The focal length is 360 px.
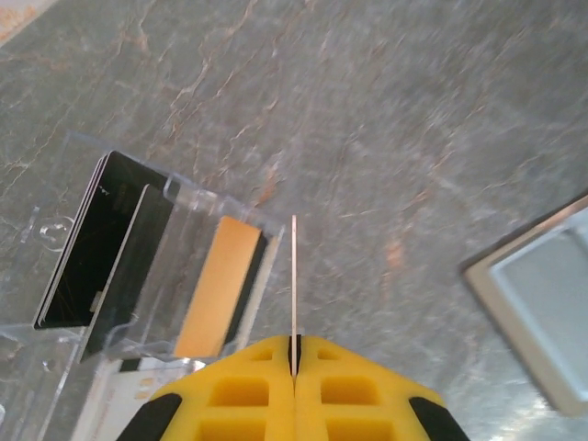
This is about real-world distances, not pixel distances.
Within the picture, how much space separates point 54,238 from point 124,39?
0.170 metres

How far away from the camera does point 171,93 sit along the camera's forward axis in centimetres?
28.2

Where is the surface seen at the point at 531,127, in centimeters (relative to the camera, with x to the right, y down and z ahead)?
(17.0, -6.6, 25.1)

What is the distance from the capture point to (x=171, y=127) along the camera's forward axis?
27.8 cm

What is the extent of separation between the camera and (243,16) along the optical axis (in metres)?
0.287

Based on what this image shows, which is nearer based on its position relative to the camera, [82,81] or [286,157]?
[286,157]

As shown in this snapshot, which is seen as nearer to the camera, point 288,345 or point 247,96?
point 288,345

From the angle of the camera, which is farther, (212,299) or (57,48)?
(57,48)

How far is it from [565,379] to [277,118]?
0.254 meters

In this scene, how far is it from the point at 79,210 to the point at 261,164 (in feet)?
0.428

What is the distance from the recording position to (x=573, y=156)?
0.804ft

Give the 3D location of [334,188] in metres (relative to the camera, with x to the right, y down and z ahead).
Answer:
(0.032, -0.023, 0.258)

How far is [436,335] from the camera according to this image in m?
0.236

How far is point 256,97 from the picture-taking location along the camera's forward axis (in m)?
0.275

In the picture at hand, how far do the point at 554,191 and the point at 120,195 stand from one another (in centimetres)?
27.2

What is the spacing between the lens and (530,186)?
245mm

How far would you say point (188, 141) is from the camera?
0.275m
